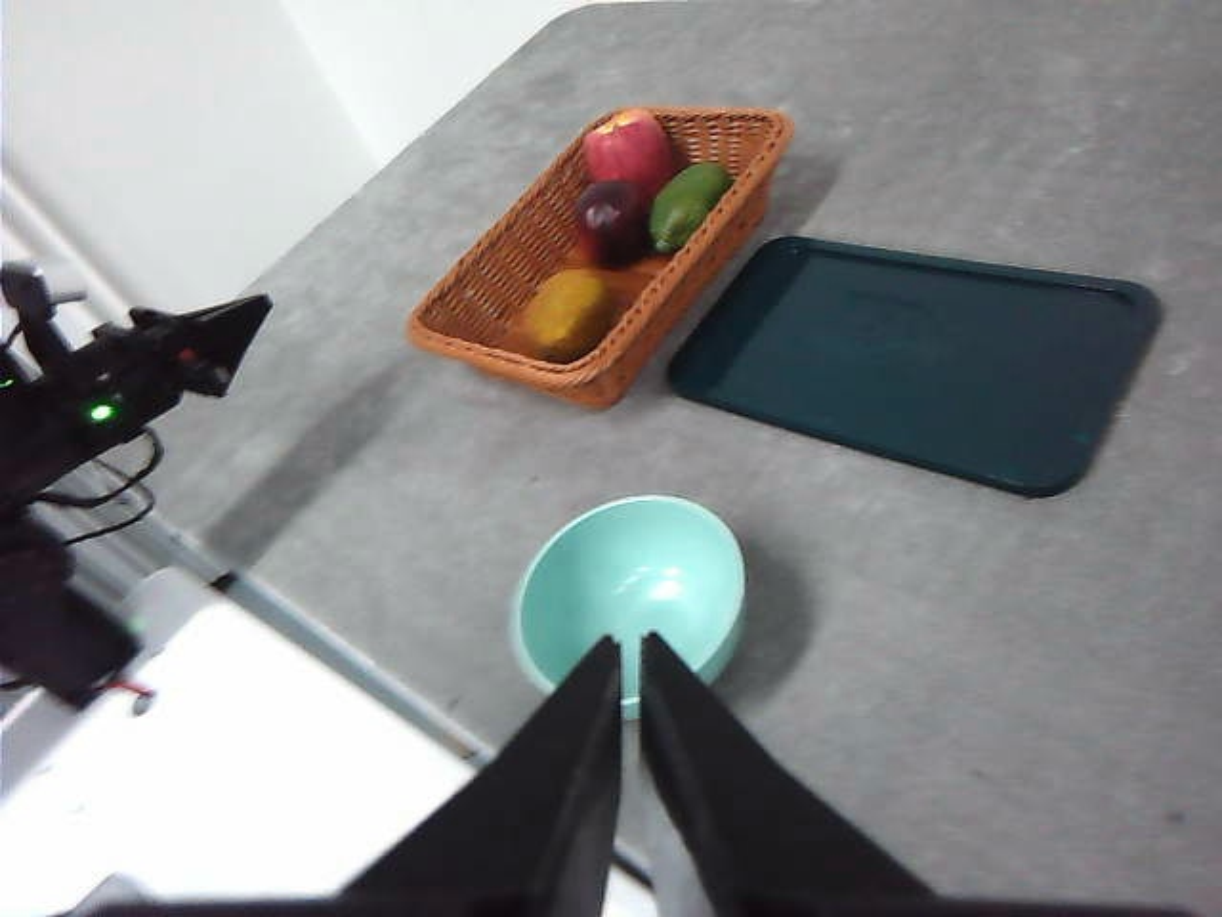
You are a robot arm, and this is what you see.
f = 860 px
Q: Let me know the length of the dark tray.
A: approx. 27.1 cm
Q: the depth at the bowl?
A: approx. 48.2 cm
